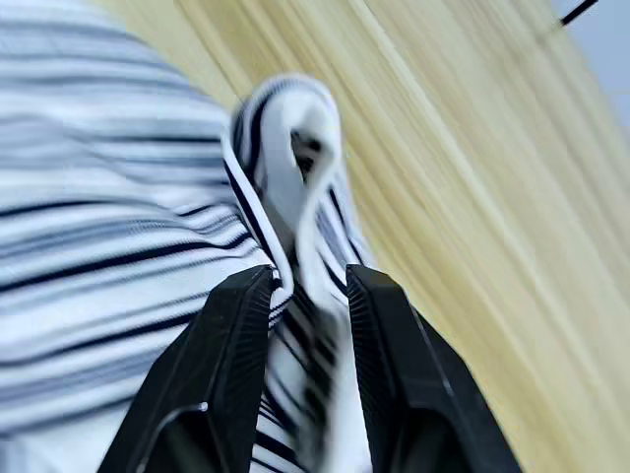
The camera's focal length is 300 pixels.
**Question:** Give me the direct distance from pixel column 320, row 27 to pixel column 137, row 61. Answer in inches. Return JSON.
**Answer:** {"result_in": 5.0}

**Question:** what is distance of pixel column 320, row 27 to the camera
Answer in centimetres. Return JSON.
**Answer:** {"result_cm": 19.9}

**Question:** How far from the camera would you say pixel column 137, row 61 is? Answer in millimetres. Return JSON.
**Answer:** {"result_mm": 126}

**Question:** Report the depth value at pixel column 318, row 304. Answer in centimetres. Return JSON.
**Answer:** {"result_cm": 10.3}

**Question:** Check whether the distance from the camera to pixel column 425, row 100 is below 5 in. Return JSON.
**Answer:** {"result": false}

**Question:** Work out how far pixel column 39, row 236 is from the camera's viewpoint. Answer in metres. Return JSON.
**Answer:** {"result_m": 0.081}

